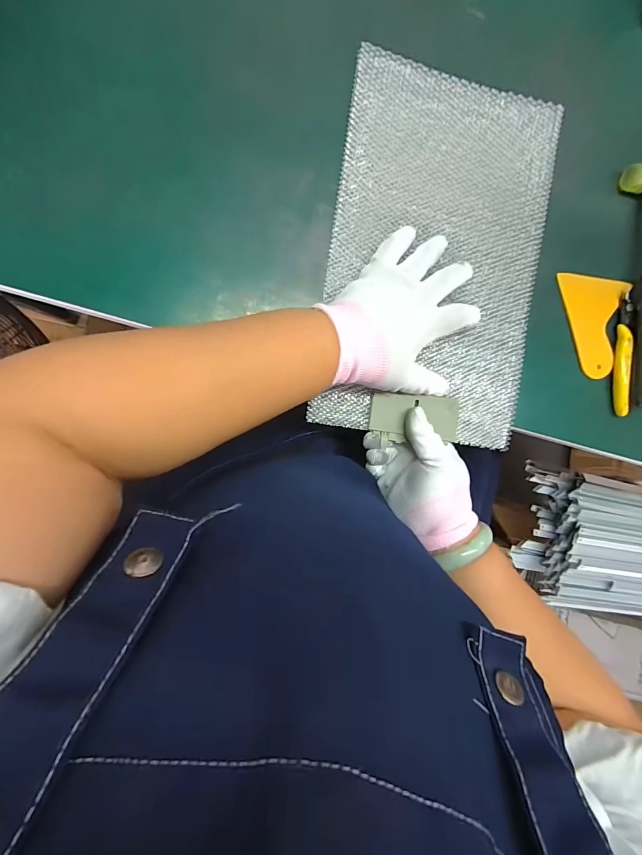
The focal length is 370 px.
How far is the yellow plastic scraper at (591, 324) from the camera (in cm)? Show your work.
Edges: (593, 276), (593, 380)
Real span ≈ 10.5 cm
Span in the image = 380 − 276 = 104 px
Distance from the camera = focal length × real span / span in the image = 370 × 10.5 / 104 = 37.4 cm
